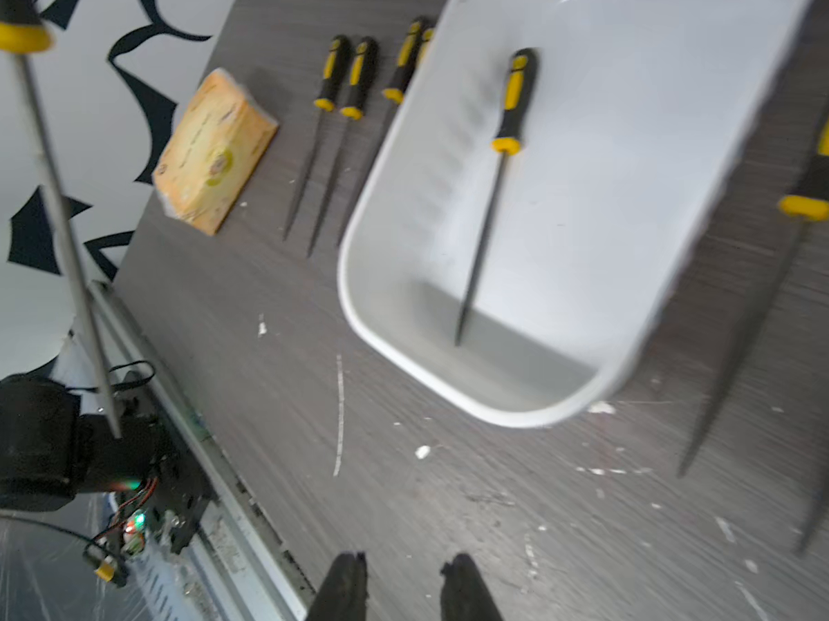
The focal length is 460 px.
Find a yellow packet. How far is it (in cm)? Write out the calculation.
Location: (225, 129)
Edge pixels: (174, 217), (247, 92)
Span in the image = √((247 - 174)² + (217 - 92)²) = 145 px
Physical span ≈ 13.2 cm
Distance = focal length × physical span / span in the image = 460 × 13.2 / 145 = 41.9 cm
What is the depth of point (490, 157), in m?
0.292
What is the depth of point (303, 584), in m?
0.321
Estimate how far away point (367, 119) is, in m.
0.382
